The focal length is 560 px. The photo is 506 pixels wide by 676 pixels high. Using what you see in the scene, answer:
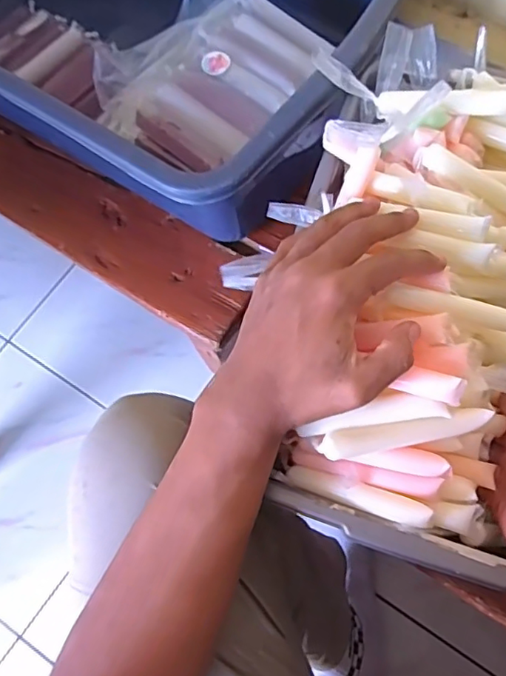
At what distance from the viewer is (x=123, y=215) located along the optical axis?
2.037ft

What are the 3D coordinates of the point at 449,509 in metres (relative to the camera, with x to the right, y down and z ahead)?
(0.129, 0.113, 0.343)

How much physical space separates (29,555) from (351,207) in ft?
2.225

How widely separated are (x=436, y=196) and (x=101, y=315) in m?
0.647

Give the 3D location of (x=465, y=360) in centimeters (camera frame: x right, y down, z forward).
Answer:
(13.6, 1.5, 33.9)

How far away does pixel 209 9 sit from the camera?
562 millimetres

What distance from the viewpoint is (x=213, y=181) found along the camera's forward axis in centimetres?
44.3

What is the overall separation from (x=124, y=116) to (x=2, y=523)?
1.924 ft

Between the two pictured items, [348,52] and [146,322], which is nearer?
[348,52]

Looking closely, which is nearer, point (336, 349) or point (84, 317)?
point (336, 349)

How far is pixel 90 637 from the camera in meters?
0.333

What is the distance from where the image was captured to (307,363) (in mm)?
324

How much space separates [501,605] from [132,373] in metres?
0.630

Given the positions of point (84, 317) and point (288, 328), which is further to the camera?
point (84, 317)

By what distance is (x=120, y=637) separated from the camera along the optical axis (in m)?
0.323

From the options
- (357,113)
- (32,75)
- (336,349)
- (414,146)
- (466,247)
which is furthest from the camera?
(32,75)

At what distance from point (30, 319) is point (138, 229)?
1.332ft

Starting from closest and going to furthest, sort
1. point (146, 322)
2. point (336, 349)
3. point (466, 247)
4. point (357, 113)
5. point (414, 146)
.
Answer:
point (336, 349) < point (466, 247) < point (414, 146) < point (357, 113) < point (146, 322)

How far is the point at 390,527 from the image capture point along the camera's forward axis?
34.4 centimetres

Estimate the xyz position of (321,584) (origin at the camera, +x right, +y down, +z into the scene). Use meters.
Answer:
(0.073, 0.259, 0.557)

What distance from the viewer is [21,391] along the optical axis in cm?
89.8

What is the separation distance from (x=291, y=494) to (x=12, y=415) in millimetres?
646

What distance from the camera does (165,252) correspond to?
59.1 centimetres
